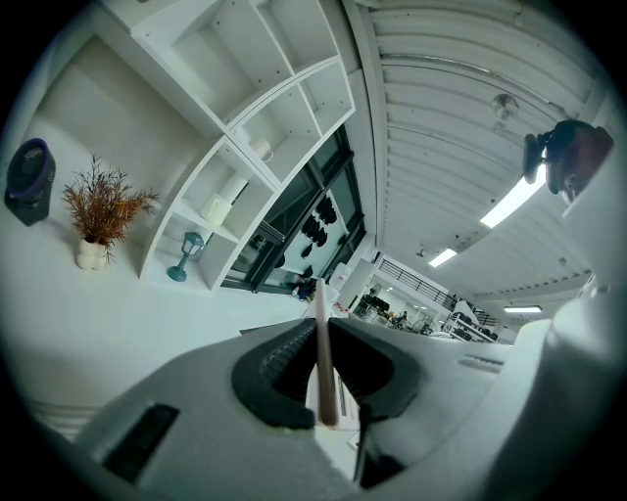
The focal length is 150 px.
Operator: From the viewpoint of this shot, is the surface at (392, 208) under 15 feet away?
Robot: yes
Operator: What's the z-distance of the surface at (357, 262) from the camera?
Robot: Measured from the camera, the surface at (357, 262) is 13.0 feet away.
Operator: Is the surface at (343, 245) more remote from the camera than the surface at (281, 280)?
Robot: yes
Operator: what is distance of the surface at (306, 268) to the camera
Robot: From the lens, the surface at (306, 268) is about 8.5 feet away.
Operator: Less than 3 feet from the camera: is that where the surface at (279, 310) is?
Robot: no
